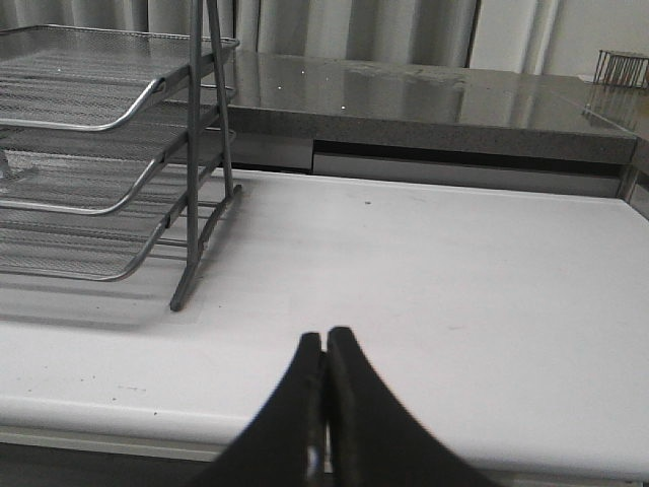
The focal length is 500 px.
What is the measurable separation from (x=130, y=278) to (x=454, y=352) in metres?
0.30

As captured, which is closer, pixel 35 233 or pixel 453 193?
pixel 35 233

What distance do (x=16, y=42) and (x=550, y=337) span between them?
0.65 metres

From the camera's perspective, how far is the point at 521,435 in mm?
337

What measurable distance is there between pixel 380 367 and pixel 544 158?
19.24 inches

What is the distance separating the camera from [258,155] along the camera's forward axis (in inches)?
29.36

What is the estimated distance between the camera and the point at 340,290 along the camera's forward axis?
0.48m

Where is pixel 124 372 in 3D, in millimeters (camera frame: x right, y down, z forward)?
(-143, 102, 365)

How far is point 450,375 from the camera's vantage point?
15.09 inches

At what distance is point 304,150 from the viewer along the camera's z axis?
735 mm

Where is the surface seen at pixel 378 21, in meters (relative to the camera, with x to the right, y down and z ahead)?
(0.143, -0.524, 1.254)

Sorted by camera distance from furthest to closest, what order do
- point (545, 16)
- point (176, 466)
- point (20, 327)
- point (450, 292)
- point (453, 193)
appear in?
point (545, 16) → point (453, 193) → point (450, 292) → point (20, 327) → point (176, 466)

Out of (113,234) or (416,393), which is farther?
(113,234)

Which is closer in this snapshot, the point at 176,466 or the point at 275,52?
the point at 176,466

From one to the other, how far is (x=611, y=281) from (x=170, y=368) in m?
0.45

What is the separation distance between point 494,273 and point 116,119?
0.39 m

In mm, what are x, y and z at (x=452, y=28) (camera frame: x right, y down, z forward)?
(315, -485, 1204)

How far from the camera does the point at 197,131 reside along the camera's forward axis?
17.66 inches

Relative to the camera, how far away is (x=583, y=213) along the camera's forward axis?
682mm

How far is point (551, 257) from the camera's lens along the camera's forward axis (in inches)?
22.31

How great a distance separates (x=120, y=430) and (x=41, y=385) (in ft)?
0.23

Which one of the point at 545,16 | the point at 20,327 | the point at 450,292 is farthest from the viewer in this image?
the point at 545,16

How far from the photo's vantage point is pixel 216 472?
6.4cm
